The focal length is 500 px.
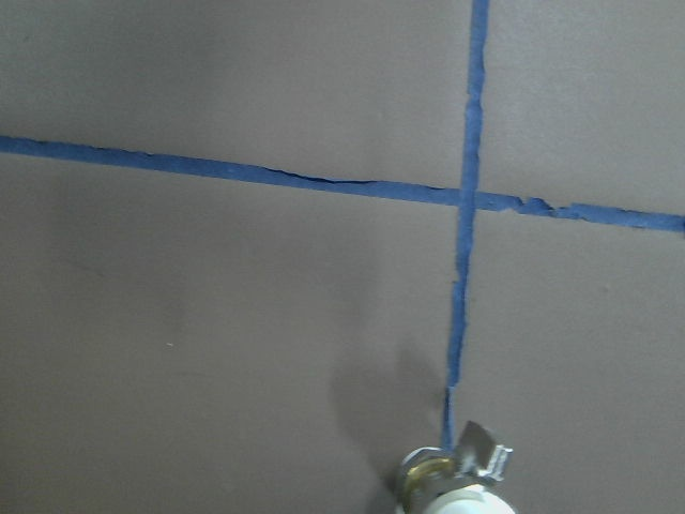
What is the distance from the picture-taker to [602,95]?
293 mm

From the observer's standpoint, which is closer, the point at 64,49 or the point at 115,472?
the point at 115,472

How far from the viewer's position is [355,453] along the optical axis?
0.270 meters

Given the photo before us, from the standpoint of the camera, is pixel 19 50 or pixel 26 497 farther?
pixel 19 50

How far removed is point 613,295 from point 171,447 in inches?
10.18

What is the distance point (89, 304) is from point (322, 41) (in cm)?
20.3

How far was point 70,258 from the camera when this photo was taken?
28.0cm

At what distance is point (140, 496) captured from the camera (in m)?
0.267

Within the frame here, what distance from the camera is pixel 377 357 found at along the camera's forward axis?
27.5 centimetres

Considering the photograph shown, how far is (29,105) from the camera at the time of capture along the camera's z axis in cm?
29.0

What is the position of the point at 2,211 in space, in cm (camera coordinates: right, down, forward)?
(-19.4, -2.8, 28.3)

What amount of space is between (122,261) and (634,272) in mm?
289

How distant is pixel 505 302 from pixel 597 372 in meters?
0.063

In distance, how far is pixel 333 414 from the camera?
0.892 feet

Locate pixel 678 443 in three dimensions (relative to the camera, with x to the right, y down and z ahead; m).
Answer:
(0.184, 0.101, 0.272)

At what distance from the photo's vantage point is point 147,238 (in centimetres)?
28.2

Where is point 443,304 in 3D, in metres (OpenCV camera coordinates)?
(0.056, 0.025, 0.279)

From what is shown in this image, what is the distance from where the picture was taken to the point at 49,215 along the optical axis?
283 mm

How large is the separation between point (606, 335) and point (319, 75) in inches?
8.70

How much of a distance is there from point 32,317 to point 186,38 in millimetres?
183
